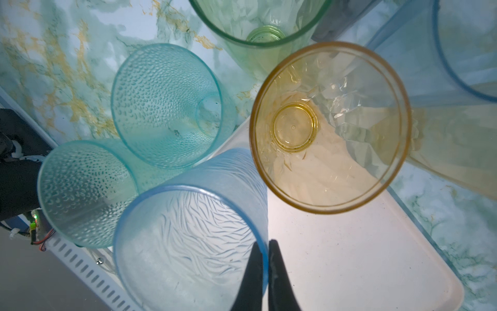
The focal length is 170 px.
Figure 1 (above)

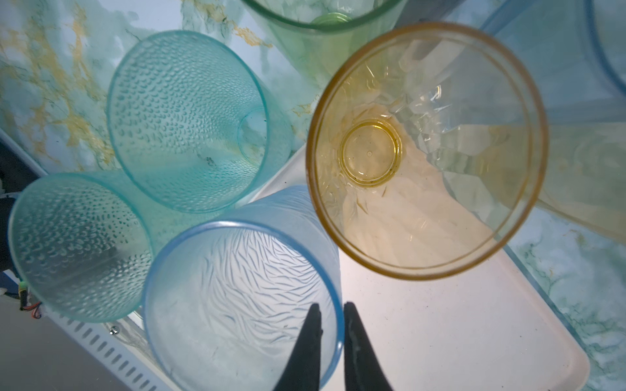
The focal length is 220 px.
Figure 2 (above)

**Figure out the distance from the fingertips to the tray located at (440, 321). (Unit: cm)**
About 21.6 centimetres

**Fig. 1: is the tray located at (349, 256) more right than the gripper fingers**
Yep

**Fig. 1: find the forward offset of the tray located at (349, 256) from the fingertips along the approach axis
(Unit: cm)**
About 10.3 centimetres

